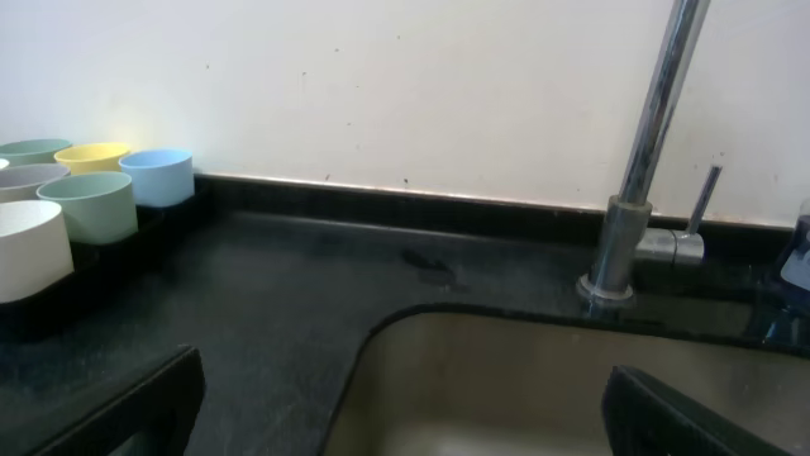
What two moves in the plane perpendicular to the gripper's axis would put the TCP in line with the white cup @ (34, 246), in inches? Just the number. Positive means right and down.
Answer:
(-11.7, 3.5)
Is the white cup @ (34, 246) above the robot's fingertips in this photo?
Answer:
yes
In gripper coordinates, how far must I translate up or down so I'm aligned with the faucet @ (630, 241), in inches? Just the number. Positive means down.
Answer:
4.4
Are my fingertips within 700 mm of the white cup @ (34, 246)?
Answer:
yes
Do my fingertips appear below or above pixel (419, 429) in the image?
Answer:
above
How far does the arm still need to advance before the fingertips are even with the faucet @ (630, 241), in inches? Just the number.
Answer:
10.4
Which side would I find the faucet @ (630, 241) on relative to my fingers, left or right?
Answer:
right
